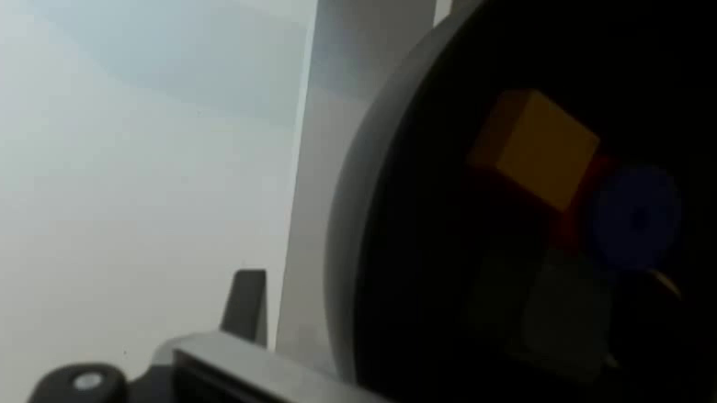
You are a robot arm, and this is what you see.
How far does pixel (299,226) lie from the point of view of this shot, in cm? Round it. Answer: 35 cm
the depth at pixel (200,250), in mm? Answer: 377 mm
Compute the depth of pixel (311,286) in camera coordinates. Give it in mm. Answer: 368 mm
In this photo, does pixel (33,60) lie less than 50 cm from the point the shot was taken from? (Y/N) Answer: Y
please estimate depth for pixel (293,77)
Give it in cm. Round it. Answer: 39 cm
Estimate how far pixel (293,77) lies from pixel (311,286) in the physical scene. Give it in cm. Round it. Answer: 12 cm
